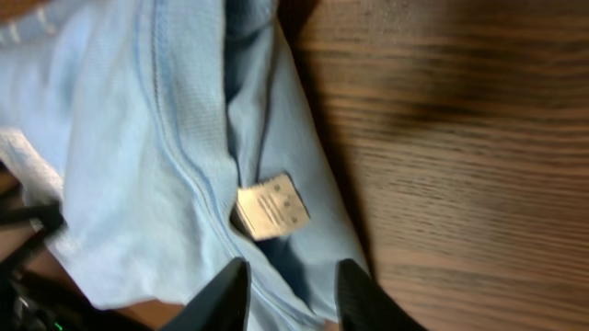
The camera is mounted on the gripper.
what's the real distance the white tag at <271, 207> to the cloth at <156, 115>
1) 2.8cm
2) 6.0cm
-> 2
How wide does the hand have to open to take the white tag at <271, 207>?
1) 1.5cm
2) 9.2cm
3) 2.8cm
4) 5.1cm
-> 3
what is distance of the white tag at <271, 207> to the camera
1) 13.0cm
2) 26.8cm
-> 1
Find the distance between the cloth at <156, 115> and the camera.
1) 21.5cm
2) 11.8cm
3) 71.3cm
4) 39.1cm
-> 2
